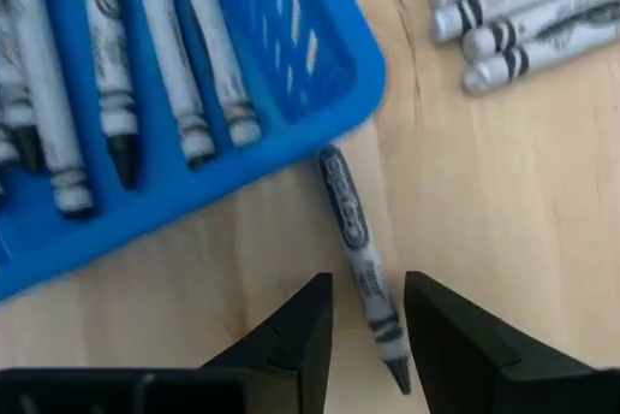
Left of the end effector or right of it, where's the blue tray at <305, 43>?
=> left
